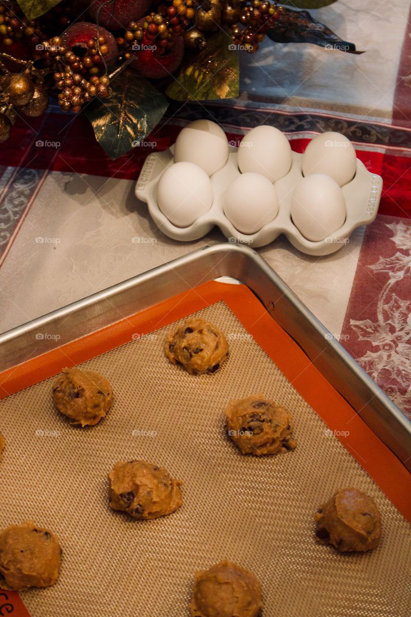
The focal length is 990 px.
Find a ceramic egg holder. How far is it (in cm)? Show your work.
Position in the image: (282, 224)
Endpoints: (136, 194), (375, 213)
Size in pixels = √((375 − 136)² + (213 − 194)²) = 240 px
Real size ≈ 20.7 cm
Depth = focal length × real size / size in pixels = 990 × 20.7 / 240 = 85.4 cm
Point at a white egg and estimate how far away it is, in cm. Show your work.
Position in the image: (318, 207)
Endpoints: (318, 173), (318, 241)
Size in pixels = 241 − 173 = 68 px
Real size ≈ 5.7 cm
Depth = focal length × real size / size in pixels = 990 × 5.7 / 68 = 83.0 cm
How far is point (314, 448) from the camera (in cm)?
73.1
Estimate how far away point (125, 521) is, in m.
0.71
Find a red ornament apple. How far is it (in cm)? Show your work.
Position in the image: (85, 35)
Endpoints: (63, 32), (116, 45)
Size in pixels = √((116 − 63)² + (45 − 32)²) = 55 px
Real size ≈ 4.4 cm
Depth = focal length × real size / size in pixels = 990 × 4.4 / 55 = 79.2 cm
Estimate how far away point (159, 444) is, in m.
0.73
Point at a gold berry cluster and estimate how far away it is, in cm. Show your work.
Position in the image: (79, 88)
Endpoints: (58, 88), (107, 86)
Size in pixels = √((107 − 58)² + (88 − 86)²) = 49 px
Real size ≈ 3.9 cm
Depth = focal length × real size / size in pixels = 990 × 3.9 / 49 = 78.8 cm
